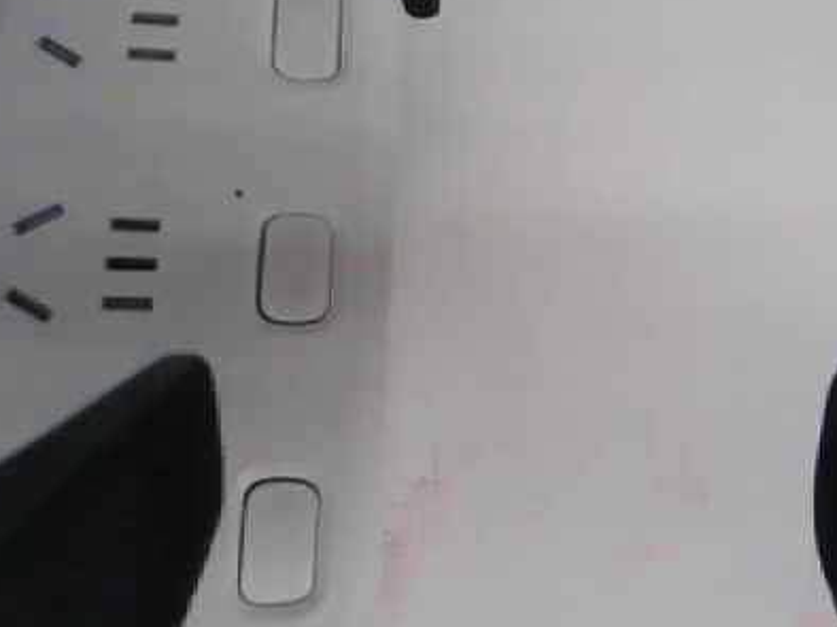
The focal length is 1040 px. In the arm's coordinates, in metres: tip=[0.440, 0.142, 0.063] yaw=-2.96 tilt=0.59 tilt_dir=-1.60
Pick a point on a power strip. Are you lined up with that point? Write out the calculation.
Power strip: pixel (166, 173)
Going straight down, the gripper lands at: (447, 461)
Gap right in the picture ≈ -0.050 m
Gap up in the picture ≈ 0.047 m
Picture right, in the arm's axes = (cos(yaw), sin(yaw)) = (cos(-2.96), sin(-2.96)) = (-0.984, -0.181)
Picture up, in the arm's axes = (-sin(yaw), cos(yaw)) = (0.181, -0.984)
Move = gap right × picture right + gap up × picture up = -0.050 × (-0.984, -0.181) + 0.047 × (0.181, -0.984) = (0.058, -0.037) m
Target = tip + move = (0.440, 0.142) + (0.058, -0.037) = (0.498, 0.105) m
Distance to move = √(0.058² + (-0.037)²) = 0.069 m
Lined up (within 0.02 m)? 0.069 ≥ 0.02, so no
